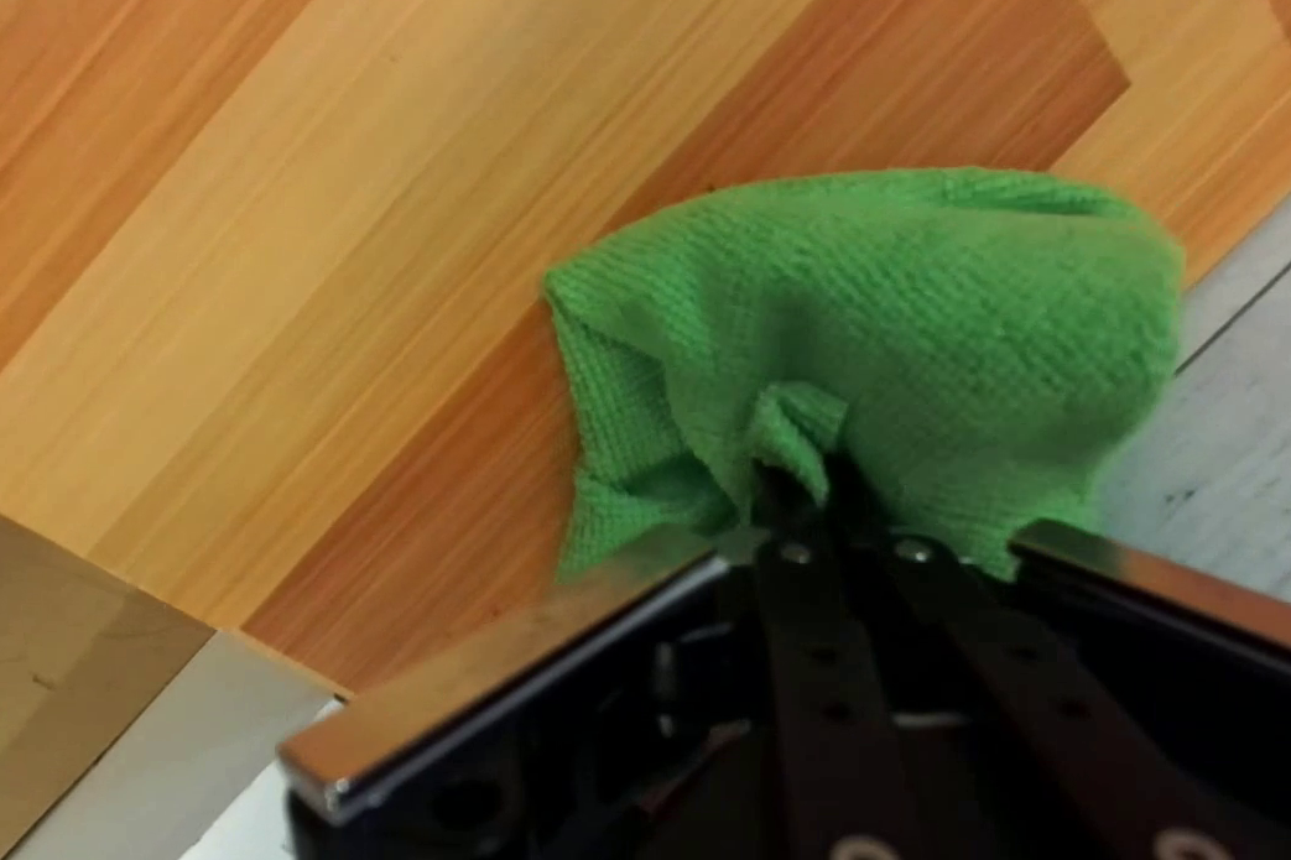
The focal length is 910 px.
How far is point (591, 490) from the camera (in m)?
0.17
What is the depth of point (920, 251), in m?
0.13
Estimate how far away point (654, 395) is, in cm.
16.5
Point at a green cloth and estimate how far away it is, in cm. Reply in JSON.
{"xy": [958, 316], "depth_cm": 12.5}
